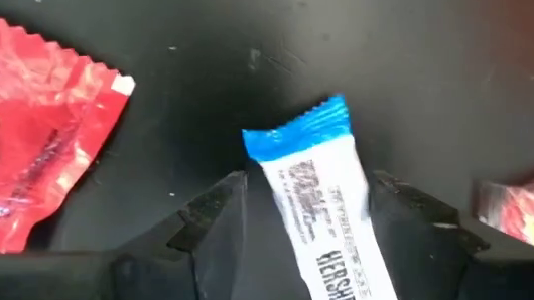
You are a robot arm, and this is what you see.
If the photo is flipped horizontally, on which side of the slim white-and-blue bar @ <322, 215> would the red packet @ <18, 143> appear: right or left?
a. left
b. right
b
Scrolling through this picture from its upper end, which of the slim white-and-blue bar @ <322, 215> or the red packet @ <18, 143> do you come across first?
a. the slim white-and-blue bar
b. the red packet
b
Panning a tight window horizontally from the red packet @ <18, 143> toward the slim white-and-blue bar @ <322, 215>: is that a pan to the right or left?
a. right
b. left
a
